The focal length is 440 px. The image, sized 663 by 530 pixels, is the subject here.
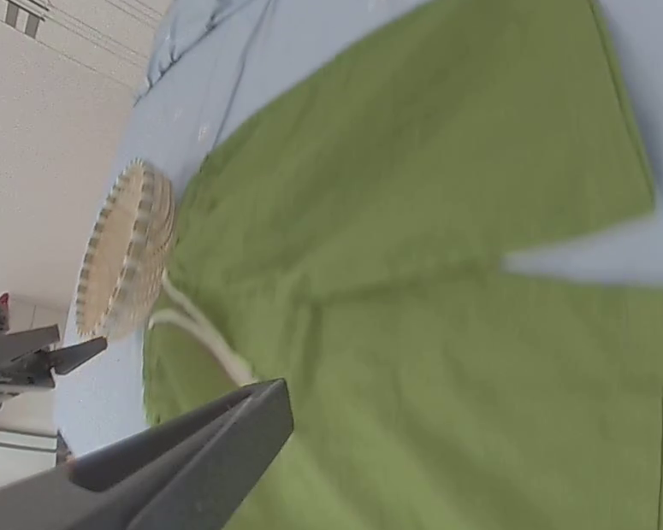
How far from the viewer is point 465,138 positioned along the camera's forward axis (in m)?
0.249

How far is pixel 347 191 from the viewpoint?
326 millimetres

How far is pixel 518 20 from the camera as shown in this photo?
0.248 metres

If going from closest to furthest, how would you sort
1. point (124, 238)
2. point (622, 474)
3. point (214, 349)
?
point (622, 474), point (214, 349), point (124, 238)

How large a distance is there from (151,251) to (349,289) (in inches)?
13.39

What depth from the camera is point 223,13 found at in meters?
0.836

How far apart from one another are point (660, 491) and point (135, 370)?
2.188ft

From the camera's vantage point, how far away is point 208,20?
870 millimetres

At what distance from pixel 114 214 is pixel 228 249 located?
1.446ft

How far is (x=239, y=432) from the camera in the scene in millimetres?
88

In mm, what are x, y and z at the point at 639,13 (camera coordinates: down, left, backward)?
(-141, -169, -181)

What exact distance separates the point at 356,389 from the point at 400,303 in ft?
0.210

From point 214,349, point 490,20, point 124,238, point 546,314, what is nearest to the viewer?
point 546,314

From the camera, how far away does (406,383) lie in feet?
0.860

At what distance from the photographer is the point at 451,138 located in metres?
0.260

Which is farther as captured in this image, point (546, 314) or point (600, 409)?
point (546, 314)

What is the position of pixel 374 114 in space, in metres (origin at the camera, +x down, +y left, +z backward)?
(-0.109, -0.028, -0.314)

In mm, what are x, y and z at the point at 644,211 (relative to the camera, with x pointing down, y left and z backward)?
(-19, -140, -166)

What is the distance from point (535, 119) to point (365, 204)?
0.425 ft

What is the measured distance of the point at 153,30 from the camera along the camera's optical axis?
1.776 m

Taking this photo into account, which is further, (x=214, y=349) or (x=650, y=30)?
(x=214, y=349)

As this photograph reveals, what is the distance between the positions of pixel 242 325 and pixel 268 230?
0.092 meters

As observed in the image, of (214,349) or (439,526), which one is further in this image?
(214,349)
